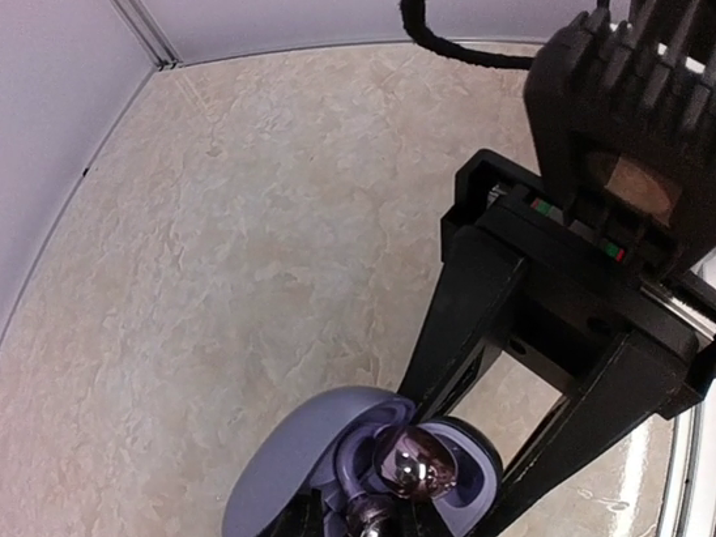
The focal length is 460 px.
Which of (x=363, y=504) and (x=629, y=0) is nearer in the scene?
(x=363, y=504)

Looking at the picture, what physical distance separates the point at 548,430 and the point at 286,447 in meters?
0.061

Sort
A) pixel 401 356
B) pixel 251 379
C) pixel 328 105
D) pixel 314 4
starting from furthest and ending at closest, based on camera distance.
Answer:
pixel 314 4 > pixel 328 105 > pixel 251 379 > pixel 401 356

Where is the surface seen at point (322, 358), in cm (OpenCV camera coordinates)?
(-2.7, 6.7, 34.0)

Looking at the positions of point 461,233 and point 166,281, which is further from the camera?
point 166,281

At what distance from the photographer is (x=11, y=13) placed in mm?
433

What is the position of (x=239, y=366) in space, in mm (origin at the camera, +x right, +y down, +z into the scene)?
(-95, 78, 357)

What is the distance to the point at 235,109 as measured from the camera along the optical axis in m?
0.526

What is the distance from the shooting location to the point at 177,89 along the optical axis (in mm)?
601

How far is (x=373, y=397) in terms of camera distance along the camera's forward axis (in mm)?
94

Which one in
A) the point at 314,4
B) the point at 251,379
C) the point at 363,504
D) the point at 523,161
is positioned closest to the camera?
the point at 363,504

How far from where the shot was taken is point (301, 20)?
0.596m

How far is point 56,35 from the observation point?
0.510m

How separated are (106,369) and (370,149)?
1.088ft

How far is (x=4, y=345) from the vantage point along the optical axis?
46.8 cm

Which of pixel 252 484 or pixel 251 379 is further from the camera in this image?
pixel 251 379

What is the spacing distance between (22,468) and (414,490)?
0.499 metres

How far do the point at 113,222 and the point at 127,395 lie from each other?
22.5 centimetres

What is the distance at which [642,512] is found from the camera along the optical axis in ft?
0.733

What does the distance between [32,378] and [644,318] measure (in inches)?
22.04

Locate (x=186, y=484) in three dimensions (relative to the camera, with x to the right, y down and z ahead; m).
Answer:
(-0.136, 0.169, 0.319)

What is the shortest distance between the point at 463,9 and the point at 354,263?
1.240ft

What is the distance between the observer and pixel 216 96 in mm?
554
